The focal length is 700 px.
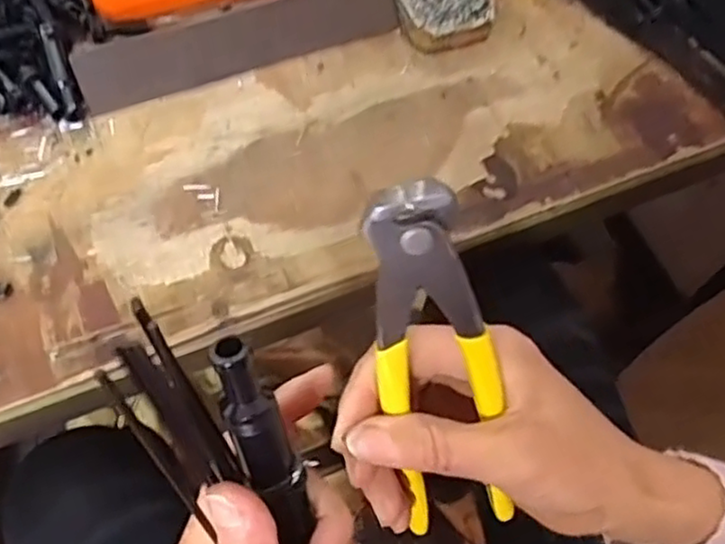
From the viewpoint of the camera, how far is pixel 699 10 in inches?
18.98

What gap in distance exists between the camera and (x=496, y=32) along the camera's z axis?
49.6 cm

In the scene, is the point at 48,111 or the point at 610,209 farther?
the point at 610,209

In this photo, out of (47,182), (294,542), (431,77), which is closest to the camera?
(294,542)

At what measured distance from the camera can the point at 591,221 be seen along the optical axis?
3.526ft

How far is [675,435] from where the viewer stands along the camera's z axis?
2.349ft

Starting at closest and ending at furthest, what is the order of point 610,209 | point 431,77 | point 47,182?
point 47,182 → point 431,77 → point 610,209

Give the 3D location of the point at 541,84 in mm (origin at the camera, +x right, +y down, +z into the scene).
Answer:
(119, -125, 476)

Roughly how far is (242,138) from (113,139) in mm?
82

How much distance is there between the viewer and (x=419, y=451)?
0.831 ft

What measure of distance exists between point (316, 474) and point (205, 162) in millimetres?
238

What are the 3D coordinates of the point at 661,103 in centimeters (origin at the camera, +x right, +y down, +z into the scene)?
(19.5, -11.0, 46.9)

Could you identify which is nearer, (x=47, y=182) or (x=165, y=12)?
(x=47, y=182)

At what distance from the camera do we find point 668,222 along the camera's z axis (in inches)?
38.38

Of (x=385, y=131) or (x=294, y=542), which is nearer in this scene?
(x=294, y=542)

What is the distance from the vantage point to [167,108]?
0.458 metres

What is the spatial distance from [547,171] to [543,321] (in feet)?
0.311

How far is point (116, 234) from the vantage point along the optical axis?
0.416m

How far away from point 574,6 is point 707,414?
415 millimetres

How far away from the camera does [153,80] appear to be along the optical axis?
0.483 m

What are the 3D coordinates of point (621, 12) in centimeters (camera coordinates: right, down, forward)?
(18.1, -18.1, 50.1)

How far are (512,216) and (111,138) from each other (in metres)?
0.258

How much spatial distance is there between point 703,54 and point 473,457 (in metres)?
0.368
